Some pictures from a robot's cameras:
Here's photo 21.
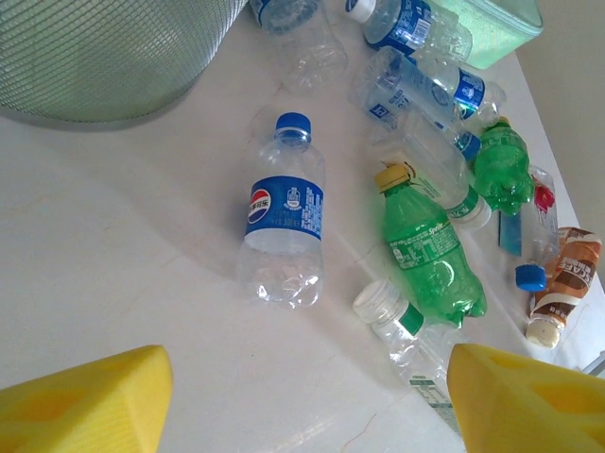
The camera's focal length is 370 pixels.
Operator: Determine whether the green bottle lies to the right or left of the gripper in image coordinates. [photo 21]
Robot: Right
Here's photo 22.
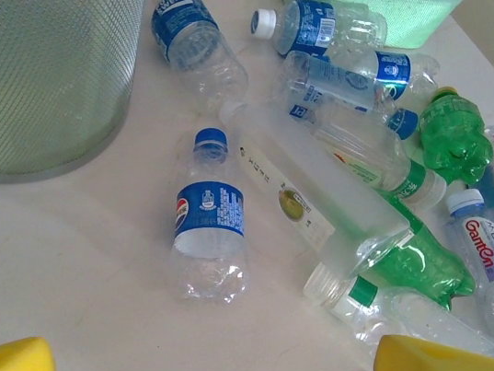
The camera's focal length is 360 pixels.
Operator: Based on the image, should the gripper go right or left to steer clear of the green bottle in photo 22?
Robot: Left
